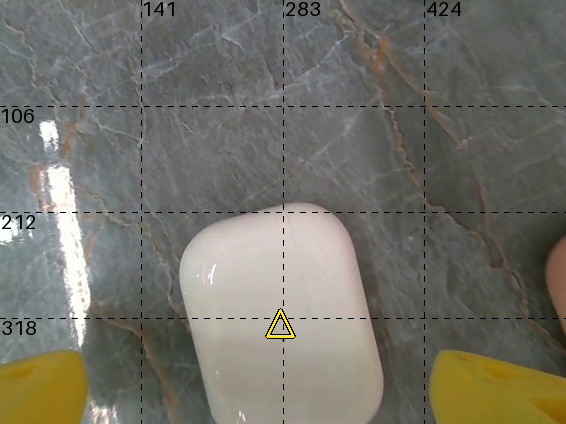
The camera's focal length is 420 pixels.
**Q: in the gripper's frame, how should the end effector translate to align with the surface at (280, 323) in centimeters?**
right 0.5cm, up 0.5cm

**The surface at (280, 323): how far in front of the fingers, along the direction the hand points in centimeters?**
0.9cm

